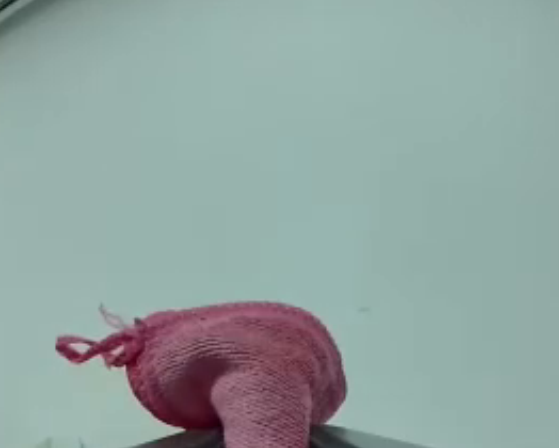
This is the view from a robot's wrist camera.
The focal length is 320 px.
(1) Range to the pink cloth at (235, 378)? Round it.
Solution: 9 cm
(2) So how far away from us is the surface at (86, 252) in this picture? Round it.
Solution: 80 cm
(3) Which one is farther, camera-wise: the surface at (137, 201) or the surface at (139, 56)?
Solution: The surface at (139, 56)
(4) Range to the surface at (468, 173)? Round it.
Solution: 68 cm
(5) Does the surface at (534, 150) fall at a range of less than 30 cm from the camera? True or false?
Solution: False
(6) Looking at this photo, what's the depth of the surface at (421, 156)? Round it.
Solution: 71 cm
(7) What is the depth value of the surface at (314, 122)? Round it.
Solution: 78 cm
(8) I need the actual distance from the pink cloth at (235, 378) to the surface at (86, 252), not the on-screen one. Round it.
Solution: 88 cm
